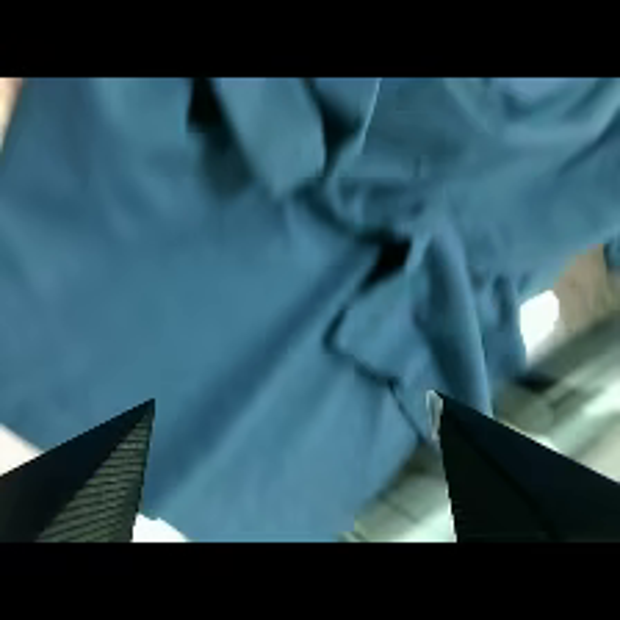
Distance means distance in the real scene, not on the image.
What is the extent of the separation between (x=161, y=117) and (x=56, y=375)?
0.388ft

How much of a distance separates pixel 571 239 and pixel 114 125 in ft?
1.144

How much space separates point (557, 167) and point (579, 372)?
224 millimetres

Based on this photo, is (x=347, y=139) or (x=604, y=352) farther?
(x=604, y=352)

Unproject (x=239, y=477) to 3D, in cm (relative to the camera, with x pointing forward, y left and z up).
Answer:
(36.7, 2.7, -8.6)

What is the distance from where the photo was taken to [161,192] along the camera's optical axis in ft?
0.951

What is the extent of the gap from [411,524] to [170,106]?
1.119 feet

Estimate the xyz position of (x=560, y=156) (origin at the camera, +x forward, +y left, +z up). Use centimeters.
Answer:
(45.4, -18.5, 11.2)

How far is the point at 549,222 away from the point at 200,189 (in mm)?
281

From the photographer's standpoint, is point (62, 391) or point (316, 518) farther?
point (316, 518)

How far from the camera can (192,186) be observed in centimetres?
29.8

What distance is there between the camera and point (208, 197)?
0.999ft

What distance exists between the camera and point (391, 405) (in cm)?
43.1

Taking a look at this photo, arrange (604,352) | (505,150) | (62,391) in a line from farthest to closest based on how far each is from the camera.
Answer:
(604,352) > (505,150) > (62,391)

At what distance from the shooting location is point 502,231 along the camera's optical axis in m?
0.447

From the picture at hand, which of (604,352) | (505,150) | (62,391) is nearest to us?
(62,391)

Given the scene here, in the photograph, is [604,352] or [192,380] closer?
[192,380]

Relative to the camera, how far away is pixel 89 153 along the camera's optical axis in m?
0.266

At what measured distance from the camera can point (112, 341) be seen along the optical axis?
29.5 centimetres

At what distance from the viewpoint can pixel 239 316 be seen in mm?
334

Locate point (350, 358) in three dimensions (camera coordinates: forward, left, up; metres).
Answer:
(0.394, -0.036, -0.022)

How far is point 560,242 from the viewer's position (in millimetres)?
478
